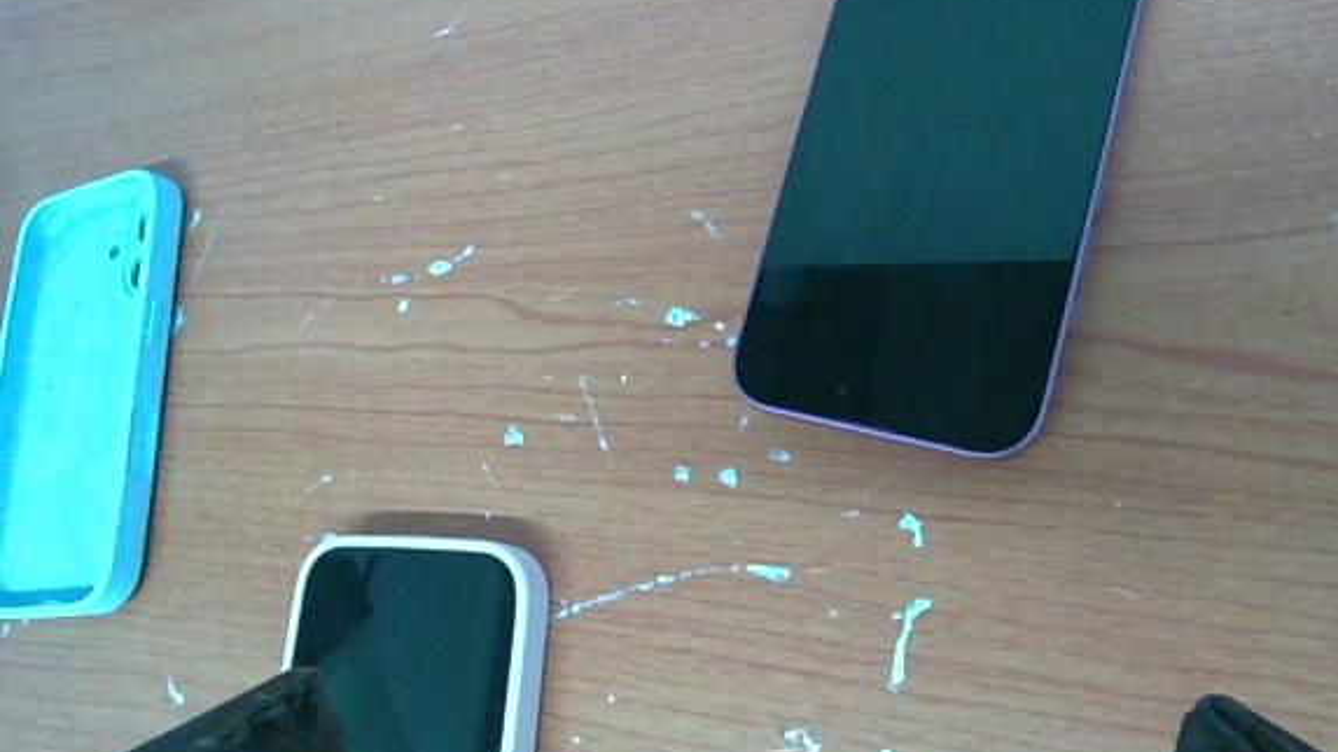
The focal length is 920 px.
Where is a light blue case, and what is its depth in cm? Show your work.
Position in the image: (85, 332)
Edges: (57, 616), (101, 181)
Span in the image = sqrt((101 - 57)^2 + (616 - 181)^2) = 437 px
Real span ≈ 15.2 cm
Distance = focal length * real span / span in the image = 920 * 15.2 / 437 = 32.0 cm
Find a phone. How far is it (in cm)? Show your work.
Position in the image: (911, 307)
Edges: (811, 93), (1104, 165)
Span in the image = sqrt((1104 - 811)^2 + (165 - 93)^2) = 302 px
Real span ≈ 7.1 cm
Distance = focal length * real span / span in the image = 920 * 7.1 / 302 = 21.6 cm
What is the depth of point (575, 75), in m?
0.261
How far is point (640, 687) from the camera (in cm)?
21.7
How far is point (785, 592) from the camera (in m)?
0.208
